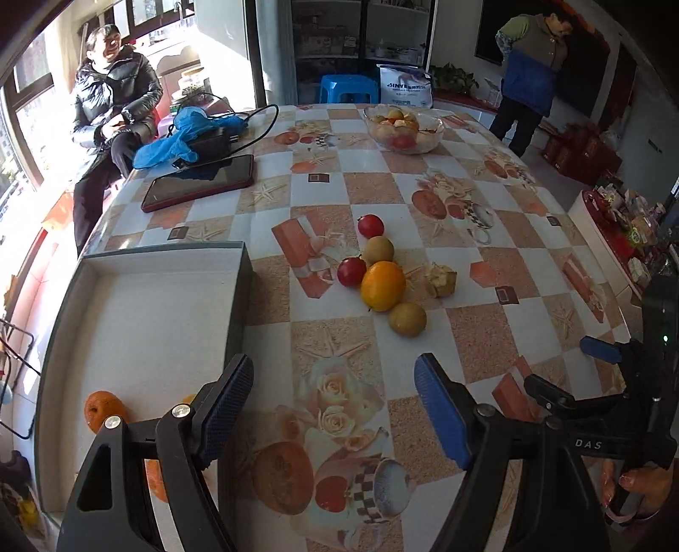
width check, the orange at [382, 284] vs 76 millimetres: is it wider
No.
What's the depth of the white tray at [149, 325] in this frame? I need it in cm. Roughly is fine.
Around 19 centimetres.
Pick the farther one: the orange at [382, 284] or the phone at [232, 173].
The phone.
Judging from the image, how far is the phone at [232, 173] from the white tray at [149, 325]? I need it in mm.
Around 212 millimetres.
